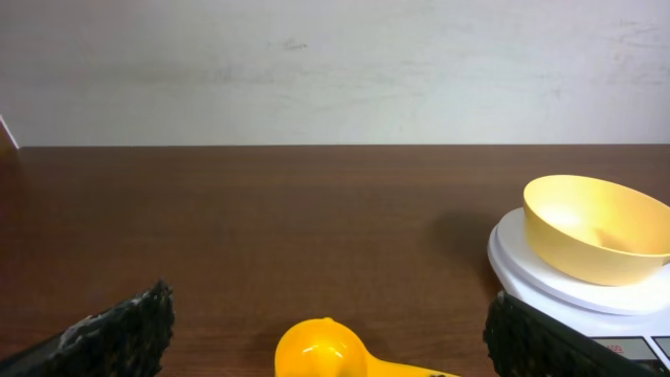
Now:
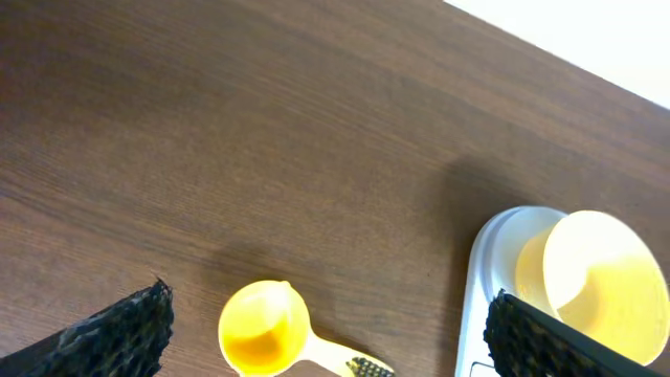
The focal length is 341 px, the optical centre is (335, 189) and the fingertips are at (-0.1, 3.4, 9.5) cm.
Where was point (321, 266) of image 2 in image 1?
[360, 318]
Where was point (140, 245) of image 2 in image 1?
[185, 350]
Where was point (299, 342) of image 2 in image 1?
[362, 370]
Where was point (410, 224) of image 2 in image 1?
[425, 265]
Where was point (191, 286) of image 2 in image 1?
[239, 371]
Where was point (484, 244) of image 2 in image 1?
[494, 250]
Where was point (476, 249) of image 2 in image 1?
[491, 257]
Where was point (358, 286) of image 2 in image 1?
[403, 324]
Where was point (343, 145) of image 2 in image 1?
[341, 234]
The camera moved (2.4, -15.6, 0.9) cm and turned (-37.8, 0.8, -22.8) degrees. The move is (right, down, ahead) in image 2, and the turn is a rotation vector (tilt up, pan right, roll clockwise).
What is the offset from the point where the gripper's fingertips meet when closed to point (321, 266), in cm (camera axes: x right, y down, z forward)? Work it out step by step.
Match in image 1: (360, 318)
Lens distortion: small
Corrected for the turn = (360, 318) rotated by (37.8, -0.8, 22.8) degrees = (349, 89)
Shift in y = 89 - 266 = -177 px
Pixels from centre = 89 - 189 = -100 px
Depth = (focal length × move down - pixels from centre × move ahead) / shift = (341 × (-15.6) - (-100) × 0.9) / (-177) = (-5319.6 - (-90)) / (-177) = -5229.6 / (-177) = 29.5 cm
Right of the camera = (x - centre x) × depth / focal length = (321 - 335) × 29.5 / 341 = -1.2 cm
Down from the camera = (y - centre y) × depth / focal length = (266 - 189) × 29.5 / 341 = 6.7 cm
Offset = (right, down, depth) - fingertips = (-1.2, 6.7, 29.5) - (-0.1, 3.4, 9.5) = (-1.1, 3.3, 20.0) cm
Between the fingers? no
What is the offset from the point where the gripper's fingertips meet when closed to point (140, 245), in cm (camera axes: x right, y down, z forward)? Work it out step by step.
Match in image 1: (185, 350)
Lens distortion: small
Corrected for the turn = (185, 350) rotated by (37.8, -0.8, 22.8) degrees = (178, 49)
Shift in y = 49 - 245 = -196 px
Pixels from centre = 49 - 189 = -140 px
Depth = (focal length × move down - pixels from centre × move ahead) / shift = (341 × (-15.6) - (-140) × 0.9) / (-196) = (-5319.6 - (-126)) / (-196) = -5193.6 / (-196) = 26.5 cm
Right of the camera ≈ -15.3 cm
Down from the camera ≈ 4.4 cm
Offset = (right, down, depth) - fingertips = (-15.3, 4.4, 26.5) - (-0.1, 3.4, 9.5) = (-15.2, 1.0, 17.0) cm
Between the fingers? no
